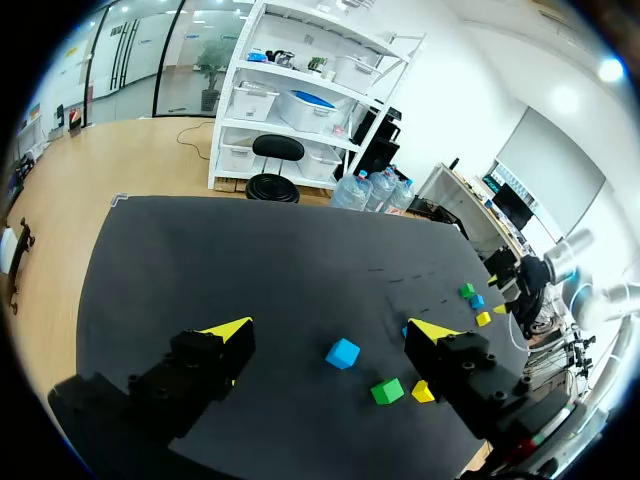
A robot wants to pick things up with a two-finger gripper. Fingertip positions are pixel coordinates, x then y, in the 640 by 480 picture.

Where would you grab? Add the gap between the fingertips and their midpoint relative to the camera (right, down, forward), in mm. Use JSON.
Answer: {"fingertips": [[373, 370], [392, 413]], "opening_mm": 79, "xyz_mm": [79, 216, 245]}

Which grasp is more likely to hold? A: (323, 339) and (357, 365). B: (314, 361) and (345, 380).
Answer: A

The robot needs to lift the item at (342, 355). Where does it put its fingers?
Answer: [[322, 346], [354, 365]]

